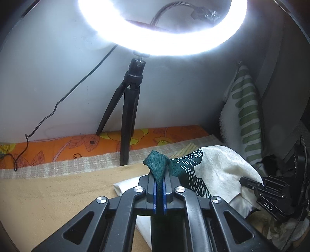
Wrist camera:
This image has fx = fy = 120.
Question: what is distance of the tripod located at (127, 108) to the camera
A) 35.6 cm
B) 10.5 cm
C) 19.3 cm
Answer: C

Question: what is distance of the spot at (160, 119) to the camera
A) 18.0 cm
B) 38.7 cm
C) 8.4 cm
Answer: B

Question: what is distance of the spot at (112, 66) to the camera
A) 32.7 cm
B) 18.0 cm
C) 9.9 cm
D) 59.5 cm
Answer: B

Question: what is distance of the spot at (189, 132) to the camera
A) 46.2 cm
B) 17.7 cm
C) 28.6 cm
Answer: A

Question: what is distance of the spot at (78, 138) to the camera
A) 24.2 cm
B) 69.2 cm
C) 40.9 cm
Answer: A

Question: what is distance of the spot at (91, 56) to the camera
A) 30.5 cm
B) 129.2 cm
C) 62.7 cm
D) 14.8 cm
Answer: D

